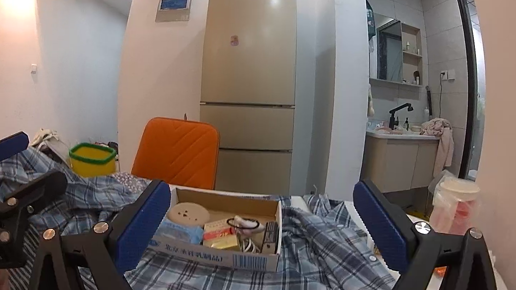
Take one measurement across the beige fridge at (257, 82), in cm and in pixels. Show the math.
Actual span ~ 50.9 cm
Edge pixels: (201, 80), (294, 84)
Span in pixels = sqrt((294 - 201)**2 + (84 - 80)**2) = 93 px
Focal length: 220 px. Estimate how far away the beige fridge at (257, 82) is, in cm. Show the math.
Distance from the camera = focal length * actual span / span in pixels = 220 * 50.9 / 93 = 120.4 cm
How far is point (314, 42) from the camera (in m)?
1.687
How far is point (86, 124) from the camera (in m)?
2.445
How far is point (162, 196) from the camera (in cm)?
9.6
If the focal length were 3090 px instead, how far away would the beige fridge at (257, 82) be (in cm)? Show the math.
Distance from the camera = focal length * actual span / span in pixels = 3090 * 50.9 / 93 = 1691.2 cm
